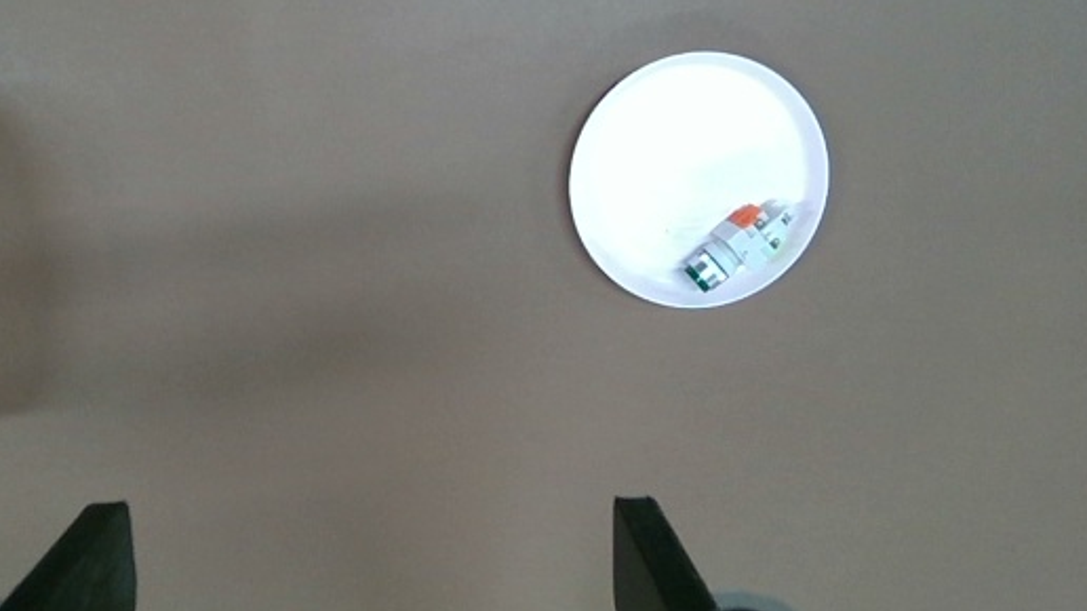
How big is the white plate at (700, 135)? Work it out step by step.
Actual size ≈ 18.4 cm
Opposite edges: (569, 180), (826, 180)
Size in the image = 826 - 569 = 257 px
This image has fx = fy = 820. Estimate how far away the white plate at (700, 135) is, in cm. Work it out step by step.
Distance = focal length · actual size / size in the image = 820 · 18.4 / 257 = 58.7 cm
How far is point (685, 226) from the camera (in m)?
0.599
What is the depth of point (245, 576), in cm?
66.6
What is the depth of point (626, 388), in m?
0.627
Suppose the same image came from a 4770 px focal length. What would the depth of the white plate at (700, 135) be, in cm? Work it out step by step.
Distance = focal length · actual size / size in the image = 4770 · 18.4 / 257 = 341.5 cm
